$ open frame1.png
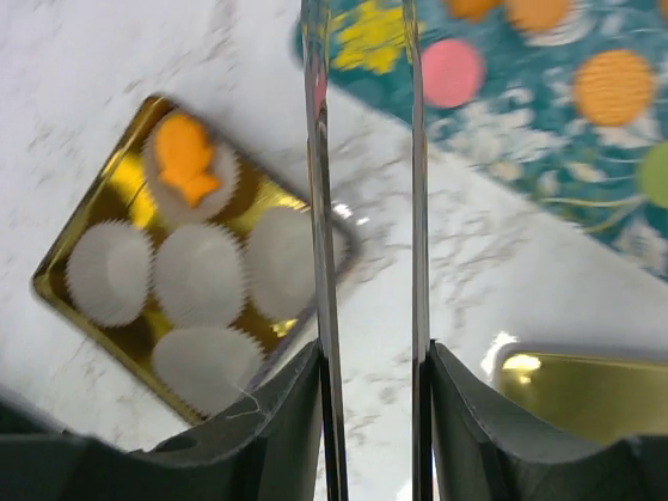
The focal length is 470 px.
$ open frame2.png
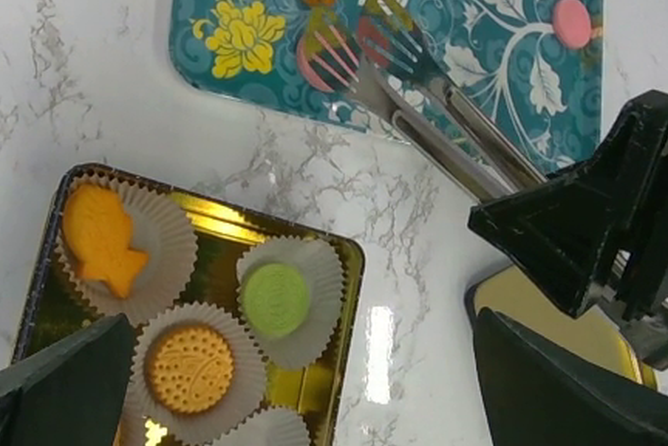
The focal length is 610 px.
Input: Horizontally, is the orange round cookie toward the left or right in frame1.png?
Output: right
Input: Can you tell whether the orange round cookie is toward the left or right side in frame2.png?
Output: left
